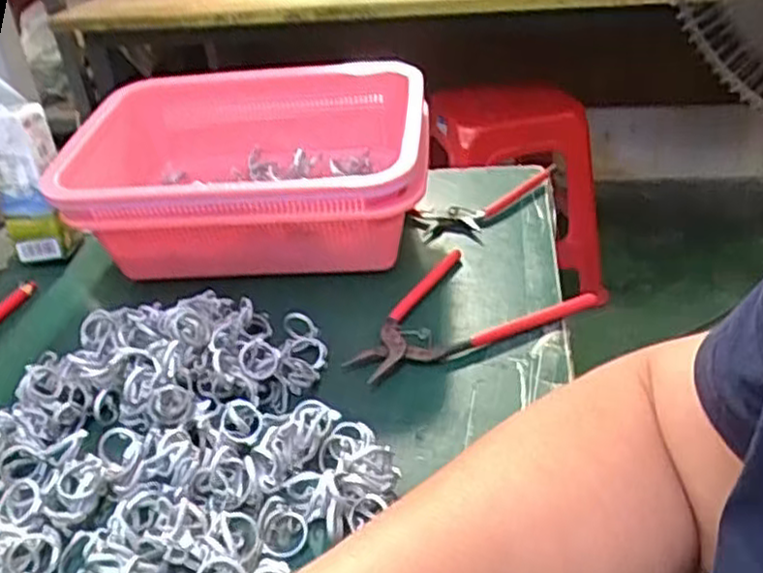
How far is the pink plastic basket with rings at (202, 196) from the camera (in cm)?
57.9
